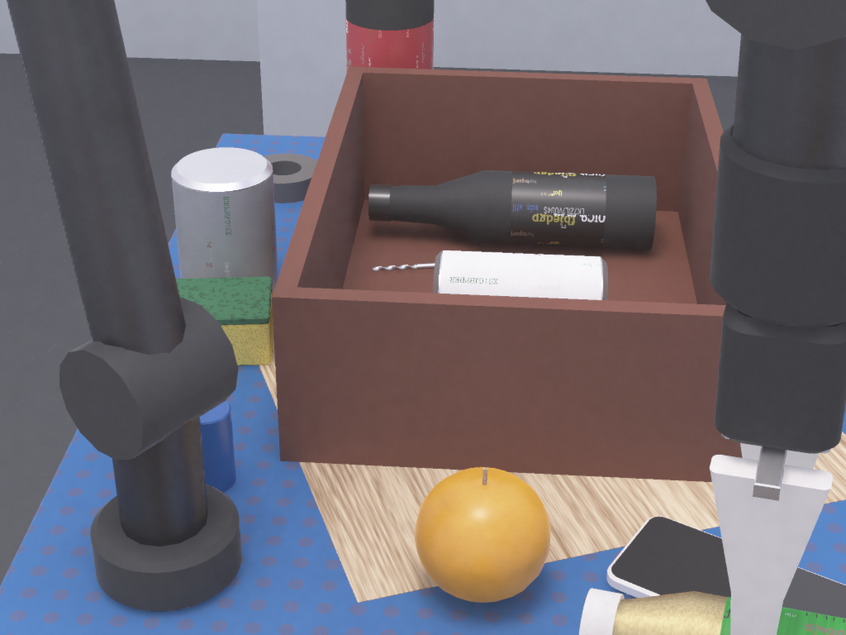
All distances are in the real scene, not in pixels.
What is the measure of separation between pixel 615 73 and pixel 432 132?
3176mm

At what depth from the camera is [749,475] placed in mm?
465

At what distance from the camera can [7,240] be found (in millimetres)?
3226

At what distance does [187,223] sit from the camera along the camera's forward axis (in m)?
1.003

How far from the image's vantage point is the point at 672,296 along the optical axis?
41.96 inches

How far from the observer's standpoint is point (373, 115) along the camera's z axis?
117.1 centimetres

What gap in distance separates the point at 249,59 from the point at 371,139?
3.222 meters

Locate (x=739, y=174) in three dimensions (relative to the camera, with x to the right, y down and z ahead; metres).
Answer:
(0.097, -0.044, 0.424)

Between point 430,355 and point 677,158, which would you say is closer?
point 430,355

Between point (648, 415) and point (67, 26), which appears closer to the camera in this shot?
point (67, 26)

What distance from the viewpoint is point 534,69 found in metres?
4.255

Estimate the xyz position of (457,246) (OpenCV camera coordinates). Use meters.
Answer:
(0.028, -0.058, 1.135)

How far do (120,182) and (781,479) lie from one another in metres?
0.356

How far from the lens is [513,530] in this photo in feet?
2.397

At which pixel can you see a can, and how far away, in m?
[225,214], 0.990 m

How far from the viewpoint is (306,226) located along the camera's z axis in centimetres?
90.1

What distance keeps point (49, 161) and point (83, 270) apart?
2.22 inches
